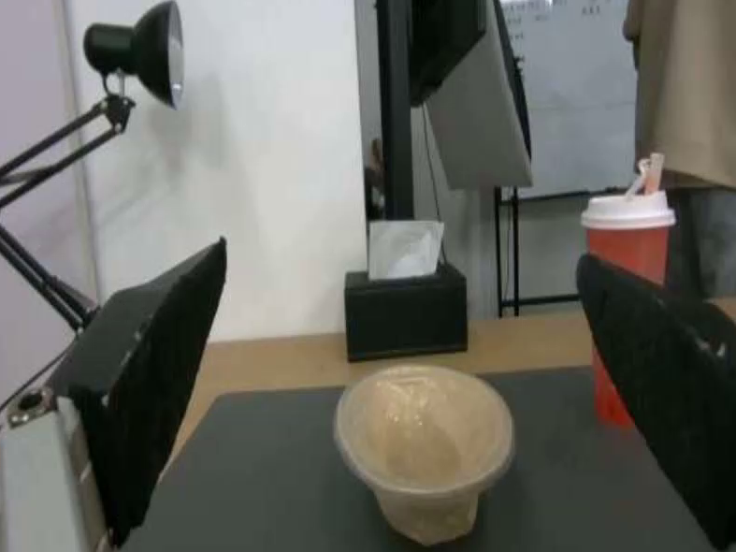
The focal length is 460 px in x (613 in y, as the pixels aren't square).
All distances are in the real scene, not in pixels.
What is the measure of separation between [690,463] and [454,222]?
272.7 centimetres

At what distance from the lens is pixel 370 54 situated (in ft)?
8.804

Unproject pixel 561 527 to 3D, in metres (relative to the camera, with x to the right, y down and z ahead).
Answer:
(0.160, 0.155, 0.375)

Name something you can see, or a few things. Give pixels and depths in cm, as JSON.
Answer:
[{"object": "white lid", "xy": [629, 210], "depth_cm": 44.6}, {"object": "tilted beige bowl", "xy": [423, 440], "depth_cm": 45.0}]

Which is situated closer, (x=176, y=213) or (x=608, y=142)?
(x=176, y=213)

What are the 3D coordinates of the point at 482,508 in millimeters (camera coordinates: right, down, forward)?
(101, 154, 402)

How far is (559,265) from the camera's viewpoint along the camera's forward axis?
2718 millimetres

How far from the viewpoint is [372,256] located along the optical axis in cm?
74.4

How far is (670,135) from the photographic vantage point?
1072mm

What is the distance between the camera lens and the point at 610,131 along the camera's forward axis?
2529mm

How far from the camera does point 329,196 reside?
0.848 m

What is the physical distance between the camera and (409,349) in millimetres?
716

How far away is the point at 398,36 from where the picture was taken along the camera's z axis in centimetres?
94.3

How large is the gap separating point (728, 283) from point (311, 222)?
965mm

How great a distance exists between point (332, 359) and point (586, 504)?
1.416 feet

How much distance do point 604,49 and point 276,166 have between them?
7.661ft

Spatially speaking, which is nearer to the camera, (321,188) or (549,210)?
(321,188)

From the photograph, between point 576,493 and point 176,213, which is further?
point 176,213
